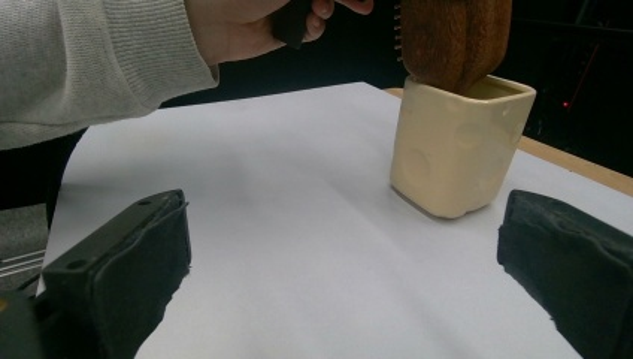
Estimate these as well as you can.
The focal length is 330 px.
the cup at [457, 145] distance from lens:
9.5 in
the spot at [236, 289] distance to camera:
8.6 in
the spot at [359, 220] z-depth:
11.2 in
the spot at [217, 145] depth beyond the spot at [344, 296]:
7.1 in
